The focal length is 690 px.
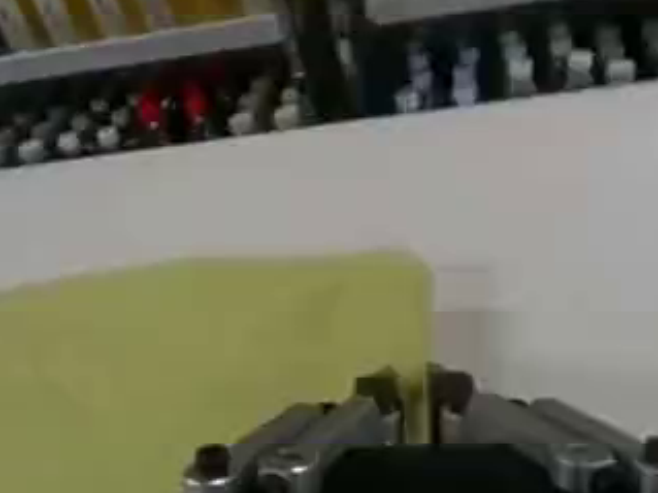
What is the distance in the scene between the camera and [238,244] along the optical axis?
373 mm

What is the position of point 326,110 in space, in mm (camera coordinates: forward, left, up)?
(892, 1, 176)

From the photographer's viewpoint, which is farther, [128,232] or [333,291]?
[128,232]

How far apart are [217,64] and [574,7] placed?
579 mm

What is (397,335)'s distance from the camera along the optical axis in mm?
285

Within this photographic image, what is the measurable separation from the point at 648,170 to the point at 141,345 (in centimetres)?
26.6

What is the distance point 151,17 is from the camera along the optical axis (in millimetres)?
966

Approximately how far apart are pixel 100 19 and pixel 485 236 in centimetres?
82.2

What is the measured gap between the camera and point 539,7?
1.037m

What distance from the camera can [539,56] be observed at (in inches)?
39.04

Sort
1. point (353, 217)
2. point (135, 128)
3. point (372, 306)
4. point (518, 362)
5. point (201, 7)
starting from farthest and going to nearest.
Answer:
point (135, 128)
point (201, 7)
point (353, 217)
point (372, 306)
point (518, 362)

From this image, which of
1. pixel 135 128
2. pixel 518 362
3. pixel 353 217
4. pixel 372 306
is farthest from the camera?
pixel 135 128

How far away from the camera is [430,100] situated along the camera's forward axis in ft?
3.256

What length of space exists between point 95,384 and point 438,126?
248mm

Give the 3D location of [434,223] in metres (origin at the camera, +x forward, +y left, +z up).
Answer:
(0.347, -0.054, 0.012)

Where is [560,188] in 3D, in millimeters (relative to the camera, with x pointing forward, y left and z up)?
(347, -121, 30)

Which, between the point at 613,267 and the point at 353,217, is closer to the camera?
the point at 613,267

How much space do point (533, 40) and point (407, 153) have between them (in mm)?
712

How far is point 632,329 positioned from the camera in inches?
10.22

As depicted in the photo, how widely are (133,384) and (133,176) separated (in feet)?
0.655

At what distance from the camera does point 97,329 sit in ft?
1.107

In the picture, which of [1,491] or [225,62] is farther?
[225,62]

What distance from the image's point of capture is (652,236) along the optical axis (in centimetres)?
30.1
